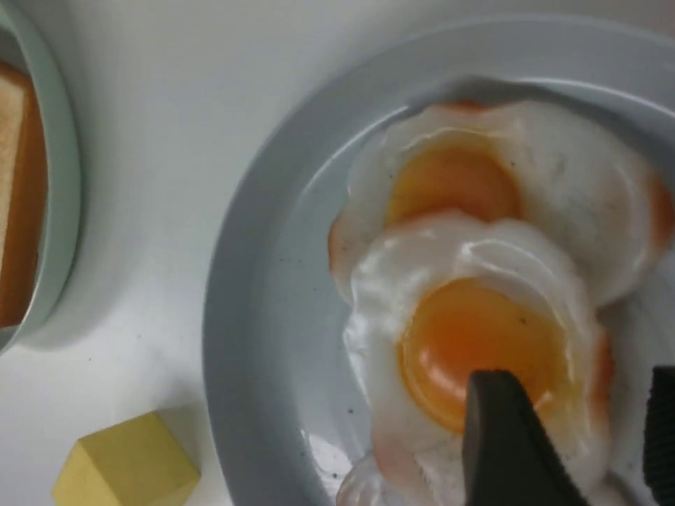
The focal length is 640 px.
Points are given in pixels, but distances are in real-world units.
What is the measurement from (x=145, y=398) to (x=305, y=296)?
103 mm

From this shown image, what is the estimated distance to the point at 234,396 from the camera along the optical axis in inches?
8.53

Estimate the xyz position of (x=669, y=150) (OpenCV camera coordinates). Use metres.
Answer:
(0.074, -0.023, 0.146)

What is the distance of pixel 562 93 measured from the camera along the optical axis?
0.15 meters

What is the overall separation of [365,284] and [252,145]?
0.257ft

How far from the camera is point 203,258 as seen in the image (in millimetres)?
239

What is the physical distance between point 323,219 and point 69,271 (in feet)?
0.48

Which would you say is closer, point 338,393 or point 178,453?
point 338,393

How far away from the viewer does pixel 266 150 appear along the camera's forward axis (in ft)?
0.63

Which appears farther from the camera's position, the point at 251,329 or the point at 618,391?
the point at 251,329

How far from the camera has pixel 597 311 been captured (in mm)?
158

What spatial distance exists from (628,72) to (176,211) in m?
0.16

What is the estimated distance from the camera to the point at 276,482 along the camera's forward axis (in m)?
0.21

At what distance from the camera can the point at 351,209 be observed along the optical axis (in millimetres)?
184

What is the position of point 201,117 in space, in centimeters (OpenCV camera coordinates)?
(-5.0, -5.0, 23.3)

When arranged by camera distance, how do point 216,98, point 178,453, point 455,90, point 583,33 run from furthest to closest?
1. point 178,453
2. point 216,98
3. point 455,90
4. point 583,33

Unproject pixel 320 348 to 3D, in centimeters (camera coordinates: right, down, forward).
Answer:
(-0.5, 3.1, 20.5)

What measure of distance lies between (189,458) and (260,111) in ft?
0.45

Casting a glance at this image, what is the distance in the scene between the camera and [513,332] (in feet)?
0.47

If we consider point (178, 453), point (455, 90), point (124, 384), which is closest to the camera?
point (455, 90)

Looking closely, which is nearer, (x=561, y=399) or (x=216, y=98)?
(x=561, y=399)

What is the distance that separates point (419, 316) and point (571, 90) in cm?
6.5

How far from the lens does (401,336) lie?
16.5 cm
